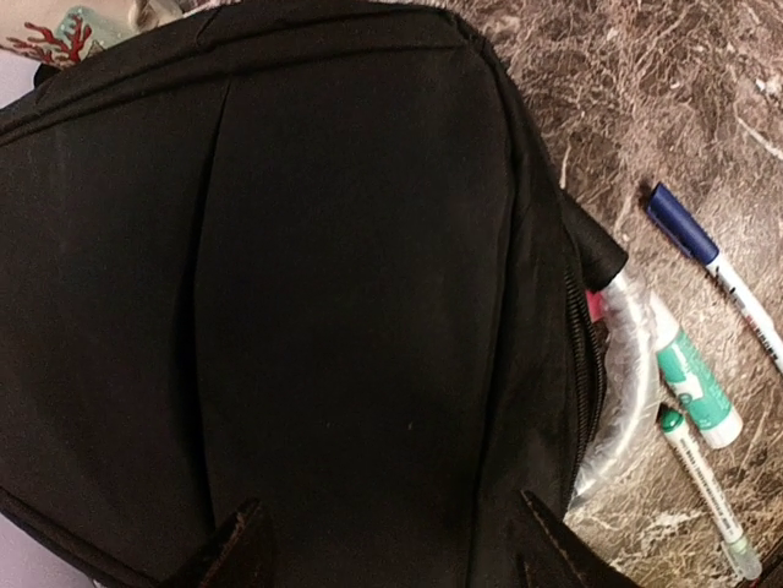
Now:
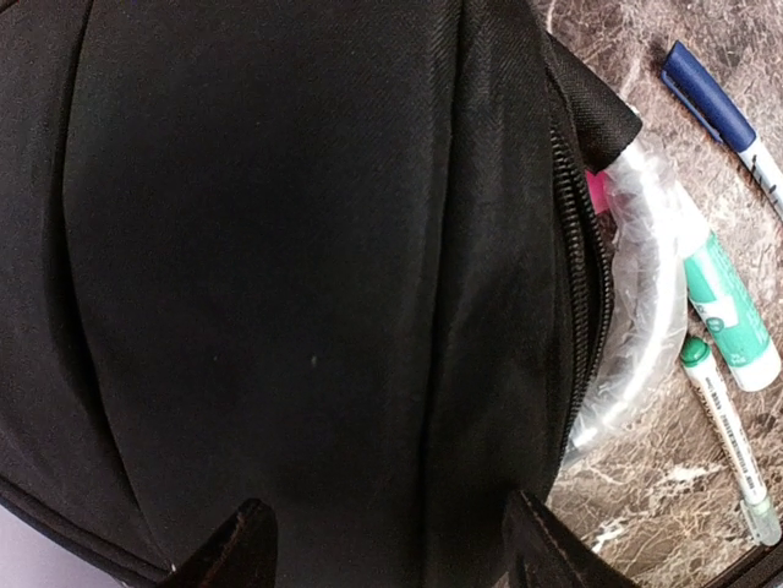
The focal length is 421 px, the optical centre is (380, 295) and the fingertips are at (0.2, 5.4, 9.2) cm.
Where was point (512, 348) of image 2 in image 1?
[535, 420]
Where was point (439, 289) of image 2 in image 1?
[493, 379]
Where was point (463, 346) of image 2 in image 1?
[505, 417]
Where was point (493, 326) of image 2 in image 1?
[524, 405]
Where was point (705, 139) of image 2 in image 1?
[679, 256]
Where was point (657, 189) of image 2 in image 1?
[637, 304]
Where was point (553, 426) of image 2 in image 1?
[563, 477]
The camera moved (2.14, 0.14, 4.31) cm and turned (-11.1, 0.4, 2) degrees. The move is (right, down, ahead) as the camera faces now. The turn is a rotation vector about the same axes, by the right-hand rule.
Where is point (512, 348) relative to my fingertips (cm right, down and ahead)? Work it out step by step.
In image 1: (535, 420)
Lens distortion: too large to triangulate
Depth by eye ≈ 8.1 cm
Right of the camera = (x − centre x) × depth ÷ focal length = (512 − 380) × 8.1 ÷ 421 = 2.5 cm
Down from the camera = (y − centre y) × depth ÷ focal length = (348 − 295) × 8.1 ÷ 421 = 1.0 cm
Offset = (right, down, depth) − fingertips = (2.5, 1.0, 8.1) − (0.2, 5.4, 9.2) = (2.3, -4.4, -1.1) cm
Is that point where the fingertips would close? no
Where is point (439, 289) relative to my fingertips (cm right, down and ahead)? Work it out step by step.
In image 1: (493, 379)
Lens distortion: too large to triangulate
Depth by eye ≈ 7.3 cm
Right of the camera = (x − centre x) × depth ÷ focal length = (439 − 380) × 7.3 ÷ 421 = 1.0 cm
Down from the camera = (y − centre y) × depth ÷ focal length = (289 − 295) × 7.3 ÷ 421 = -0.1 cm
Offset = (right, down, depth) − fingertips = (1.0, -0.1, 7.3) − (0.2, 5.4, 9.2) = (0.8, -5.5, -1.9) cm
Is that point where the fingertips would close? no
